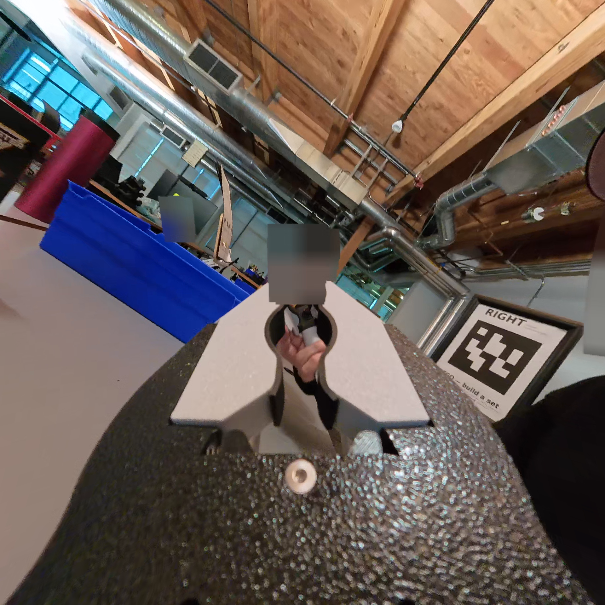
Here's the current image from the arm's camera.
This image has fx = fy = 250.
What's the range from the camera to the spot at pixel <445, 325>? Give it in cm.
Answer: The camera is 379.3 cm from the spot at pixel <445, 325>.
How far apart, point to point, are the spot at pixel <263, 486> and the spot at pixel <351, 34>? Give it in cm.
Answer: I get 380.1 cm.
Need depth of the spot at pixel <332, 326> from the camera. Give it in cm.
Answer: That's 9.7 cm.
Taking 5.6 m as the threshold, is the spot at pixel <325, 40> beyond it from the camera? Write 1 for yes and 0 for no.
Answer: 0
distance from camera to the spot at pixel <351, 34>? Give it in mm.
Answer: The spot at pixel <351, 34> sits about 2596 mm away.
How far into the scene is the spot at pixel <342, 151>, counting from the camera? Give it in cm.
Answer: The depth is 409.4 cm.
